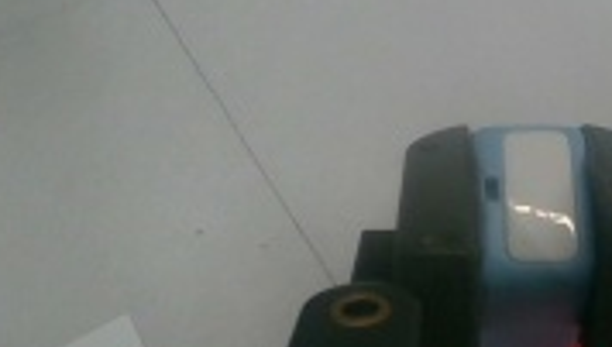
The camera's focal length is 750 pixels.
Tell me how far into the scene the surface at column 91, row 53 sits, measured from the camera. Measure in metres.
It's about 0.202 metres away.
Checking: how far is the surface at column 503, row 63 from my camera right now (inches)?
7.1 inches from the camera.
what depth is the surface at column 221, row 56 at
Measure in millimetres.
It's about 194 millimetres away.
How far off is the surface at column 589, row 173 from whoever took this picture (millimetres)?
Around 86 millimetres.
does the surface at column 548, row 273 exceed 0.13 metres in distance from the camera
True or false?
false
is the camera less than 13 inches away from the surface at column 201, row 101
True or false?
true
